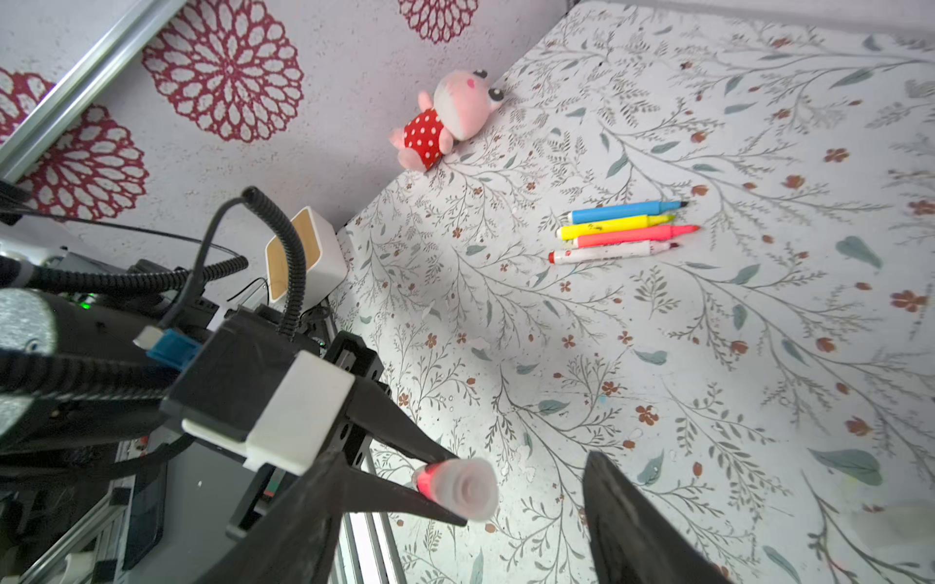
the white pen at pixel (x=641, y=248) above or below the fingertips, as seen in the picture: above
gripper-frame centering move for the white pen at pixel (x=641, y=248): 0.189 m to the right; 0.036 m down
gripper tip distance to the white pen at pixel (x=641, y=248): 0.323 m
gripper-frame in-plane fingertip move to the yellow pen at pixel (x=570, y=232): 0.131 m to the right; 0.037 m down
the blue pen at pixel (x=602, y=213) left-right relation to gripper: right
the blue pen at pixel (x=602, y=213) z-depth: 0.382 m
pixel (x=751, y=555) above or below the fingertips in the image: below
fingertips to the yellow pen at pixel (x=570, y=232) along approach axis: 0.313 m
